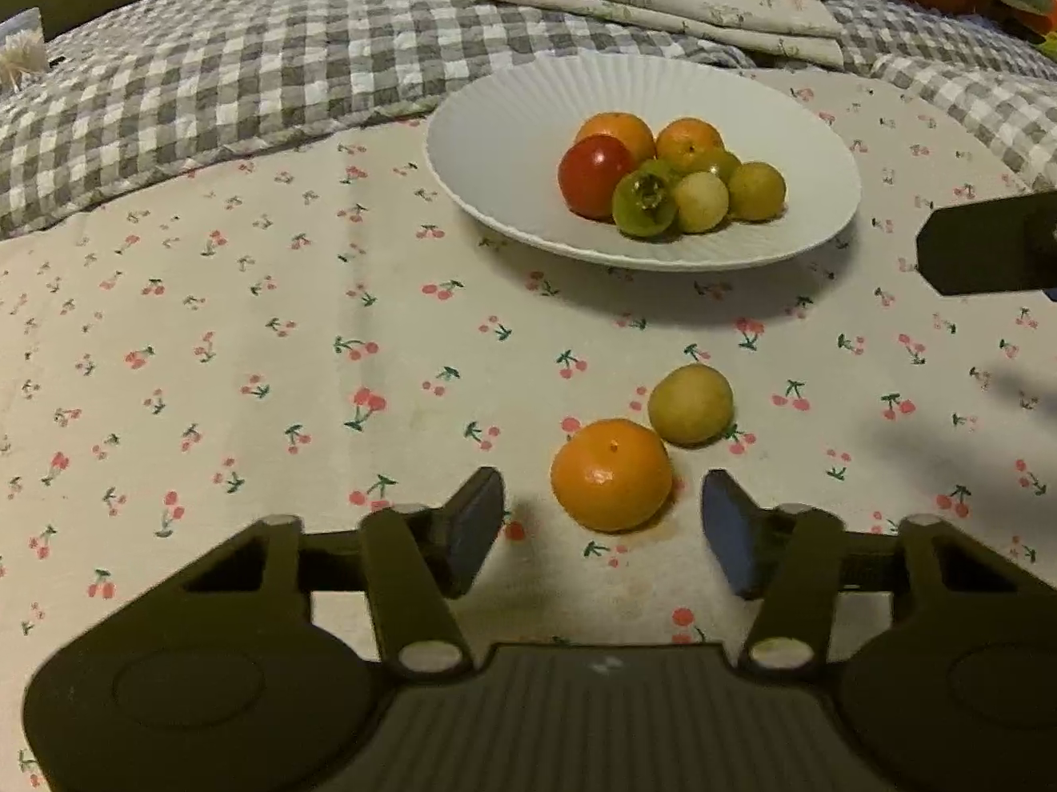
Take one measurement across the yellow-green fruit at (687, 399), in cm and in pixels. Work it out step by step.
Physical size ≈ 2.7 cm
Endpoints: (673, 371), (709, 443)
Apparent size = √((709 - 673)² + (443 - 371)²) = 80 px
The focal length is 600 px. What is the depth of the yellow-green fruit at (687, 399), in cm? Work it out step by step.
Distance from the camera = focal length · physical size / apparent size = 600 · 2.7 / 80 = 20.2 cm
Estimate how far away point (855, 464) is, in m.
0.20
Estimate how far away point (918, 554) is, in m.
0.08
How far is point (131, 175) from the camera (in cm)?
29.1
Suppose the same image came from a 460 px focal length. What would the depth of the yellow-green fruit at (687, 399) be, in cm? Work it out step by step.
Distance from the camera = focal length · physical size / apparent size = 460 · 2.7 / 80 = 15.5 cm
